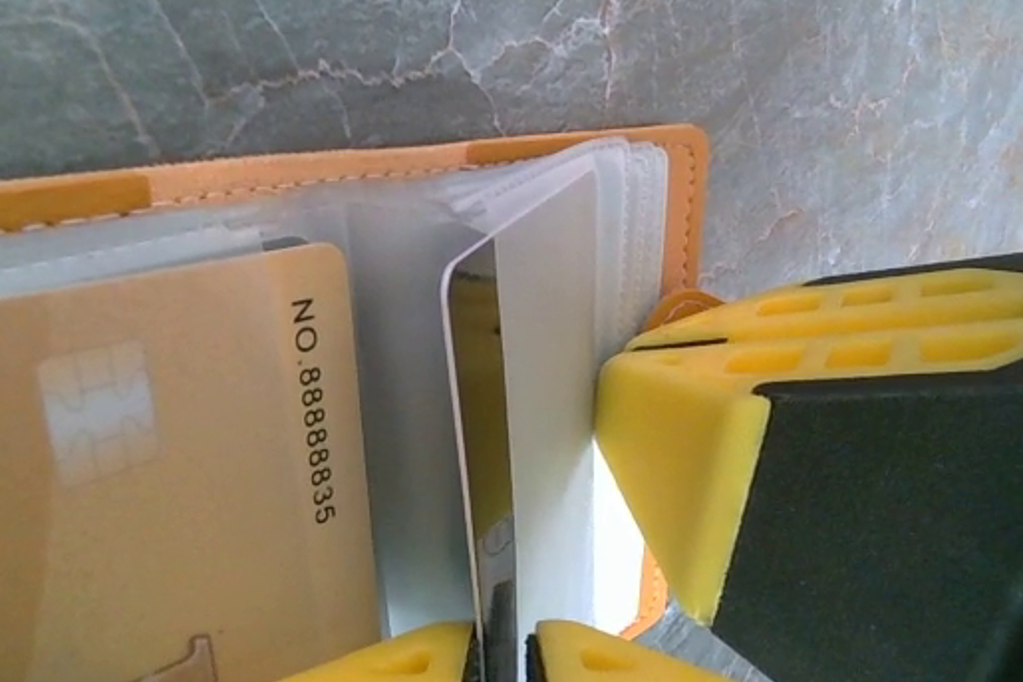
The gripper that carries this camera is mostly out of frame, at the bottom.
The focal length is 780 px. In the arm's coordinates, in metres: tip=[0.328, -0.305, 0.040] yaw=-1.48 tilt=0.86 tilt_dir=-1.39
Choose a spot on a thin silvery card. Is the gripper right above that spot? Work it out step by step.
Thin silvery card: pixel (485, 424)
Spot straight below the gripper: (504, 655)
Offset right in the picture ≈ 0.001 m
Offset up in the picture ≈ 0.029 m
Picture right, in the arm's axes = (cos(yaw), sin(yaw)) = (cos(-1.48), sin(-1.48)) = (0.091, -0.996)
Picture up, in the arm's axes = (-sin(yaw), cos(yaw)) = (0.996, 0.091)
Move = offset right × picture right + offset up × picture up = 0.001 × (0.091, -0.996) + 0.029 × (0.996, 0.091) = (0.029, 0.002) m
New position = tip + move = (0.328, -0.305) + (0.029, 0.002) = (0.357, -0.303) m
Distance to move = √(0.029² + 0.002²) = 0.029 m
Lined up (within 0.02 m)? 0.029 ≥ 0.02, so no
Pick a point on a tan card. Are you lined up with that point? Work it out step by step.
Tan card: pixel (128, 543)
Spot straight below the gripper: (504, 655)
Offset right in the picture ≈ -0.035 m
Offset up in the picture ≈ 0.027 m
Picture right, in the arm's axes = (cos(yaw), sin(yaw)) = (cos(-1.48), sin(-1.48)) = (0.091, -0.996)
Picture up, in the arm's axes = (-sin(yaw), cos(yaw)) = (0.996, 0.091)
Move = offset right × picture right + offset up × picture up = -0.035 × (0.091, -0.996) + 0.027 × (0.996, 0.091) = (0.024, 0.037) m
New position = tip + move = (0.328, -0.305) + (0.024, 0.037) = (0.352, -0.268) m
Distance to move = √(0.024² + 0.037²) = 0.044 m
Lined up (within 0.02 m)? 0.044 ≥ 0.02, so no
